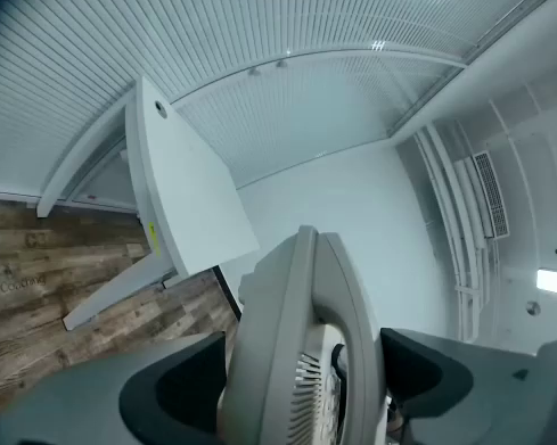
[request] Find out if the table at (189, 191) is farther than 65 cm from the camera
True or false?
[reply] false
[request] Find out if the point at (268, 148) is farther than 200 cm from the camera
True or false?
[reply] false
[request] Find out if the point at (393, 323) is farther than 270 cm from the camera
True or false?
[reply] false
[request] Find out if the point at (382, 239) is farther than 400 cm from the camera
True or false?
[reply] false
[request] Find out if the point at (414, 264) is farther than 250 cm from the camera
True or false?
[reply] false
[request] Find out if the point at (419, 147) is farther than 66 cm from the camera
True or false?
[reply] true
